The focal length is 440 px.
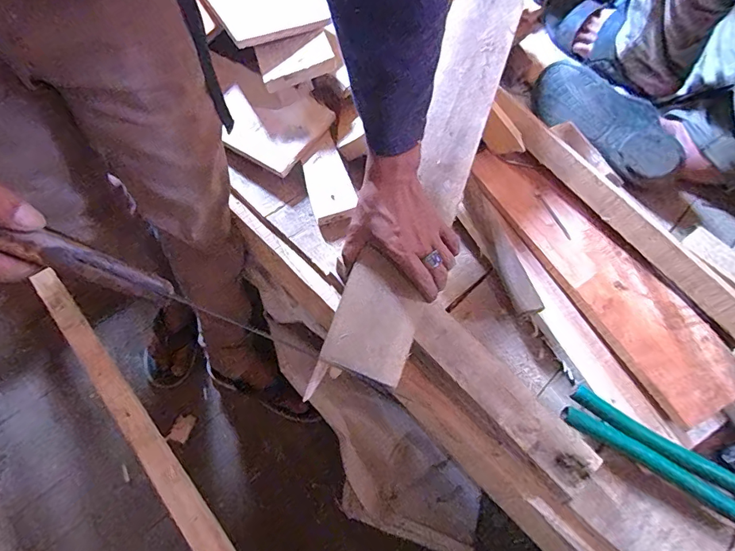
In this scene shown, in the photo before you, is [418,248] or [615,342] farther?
[615,342]

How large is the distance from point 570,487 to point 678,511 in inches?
5.08

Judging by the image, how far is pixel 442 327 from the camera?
515mm

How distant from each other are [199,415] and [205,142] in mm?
602

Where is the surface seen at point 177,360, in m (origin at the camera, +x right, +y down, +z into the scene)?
(-0.406, 0.181, 0.908)

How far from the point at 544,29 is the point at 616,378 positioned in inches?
29.04

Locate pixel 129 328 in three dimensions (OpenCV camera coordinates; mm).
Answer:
(-521, 115, 922)

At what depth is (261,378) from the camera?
0.885 m

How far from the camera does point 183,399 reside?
0.895 m

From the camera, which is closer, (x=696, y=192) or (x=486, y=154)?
(x=486, y=154)

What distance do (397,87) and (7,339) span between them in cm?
99.5

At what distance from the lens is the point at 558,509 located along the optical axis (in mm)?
472

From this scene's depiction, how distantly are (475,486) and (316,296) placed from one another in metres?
0.534

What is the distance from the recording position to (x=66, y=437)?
850 mm

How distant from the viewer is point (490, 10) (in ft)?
1.912

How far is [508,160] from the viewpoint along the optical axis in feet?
2.089

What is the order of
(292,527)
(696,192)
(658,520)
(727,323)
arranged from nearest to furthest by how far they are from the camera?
(658,520), (727,323), (696,192), (292,527)

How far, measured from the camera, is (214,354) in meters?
0.897

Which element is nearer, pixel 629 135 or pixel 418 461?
pixel 629 135

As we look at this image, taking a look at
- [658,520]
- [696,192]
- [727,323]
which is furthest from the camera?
[696,192]

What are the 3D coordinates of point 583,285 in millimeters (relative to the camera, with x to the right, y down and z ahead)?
(256, 12, 545)

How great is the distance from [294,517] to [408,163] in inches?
27.77

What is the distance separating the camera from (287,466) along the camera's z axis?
0.852 metres
